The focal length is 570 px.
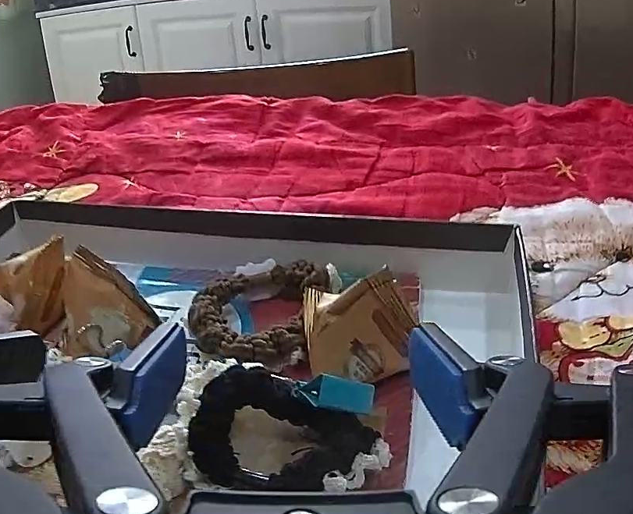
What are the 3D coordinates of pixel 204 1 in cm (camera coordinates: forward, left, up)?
(173.0, 36.1, 82.3)

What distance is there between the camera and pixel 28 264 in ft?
0.891

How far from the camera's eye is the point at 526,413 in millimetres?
79

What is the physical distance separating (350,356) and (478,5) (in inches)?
48.32

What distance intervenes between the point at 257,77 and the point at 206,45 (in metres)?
1.152

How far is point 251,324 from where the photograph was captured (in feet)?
0.891

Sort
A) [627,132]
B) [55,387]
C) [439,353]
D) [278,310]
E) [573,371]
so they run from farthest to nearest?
[627,132] → [278,310] → [573,371] → [439,353] → [55,387]

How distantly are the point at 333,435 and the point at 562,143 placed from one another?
369 millimetres

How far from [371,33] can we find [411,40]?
0.393 metres

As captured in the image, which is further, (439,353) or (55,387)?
(439,353)

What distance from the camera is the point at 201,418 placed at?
0.627ft

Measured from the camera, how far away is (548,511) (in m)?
0.055

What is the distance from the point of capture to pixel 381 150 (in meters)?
0.474

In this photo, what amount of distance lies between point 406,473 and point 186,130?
1.378 ft

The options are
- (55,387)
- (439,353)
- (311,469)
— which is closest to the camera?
(55,387)

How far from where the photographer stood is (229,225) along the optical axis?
321mm

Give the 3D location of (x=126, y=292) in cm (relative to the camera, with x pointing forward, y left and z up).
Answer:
(25.9, 8.7, -1.8)

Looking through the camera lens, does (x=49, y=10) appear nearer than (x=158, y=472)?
No

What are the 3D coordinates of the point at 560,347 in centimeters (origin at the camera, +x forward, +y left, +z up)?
(25.4, -11.3, -4.4)

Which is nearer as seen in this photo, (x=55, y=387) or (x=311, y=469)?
(x=55, y=387)

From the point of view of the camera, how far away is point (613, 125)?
480 millimetres

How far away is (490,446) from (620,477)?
0.018 meters

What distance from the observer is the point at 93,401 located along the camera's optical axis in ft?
0.265
